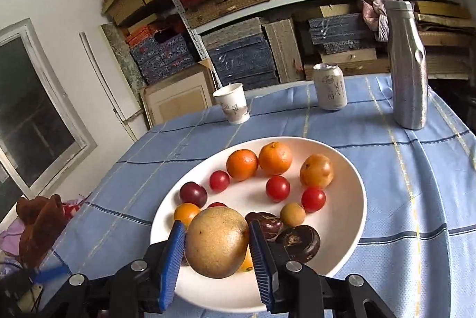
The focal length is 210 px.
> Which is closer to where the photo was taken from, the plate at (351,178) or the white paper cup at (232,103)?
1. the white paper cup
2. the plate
2. the plate
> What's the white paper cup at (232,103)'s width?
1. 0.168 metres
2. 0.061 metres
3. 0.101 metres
2. 0.061 metres
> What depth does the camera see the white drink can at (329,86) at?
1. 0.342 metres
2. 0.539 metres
1. 0.342 metres
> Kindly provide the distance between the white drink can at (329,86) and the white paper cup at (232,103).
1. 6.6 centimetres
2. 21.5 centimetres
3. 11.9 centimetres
2. 21.5 centimetres
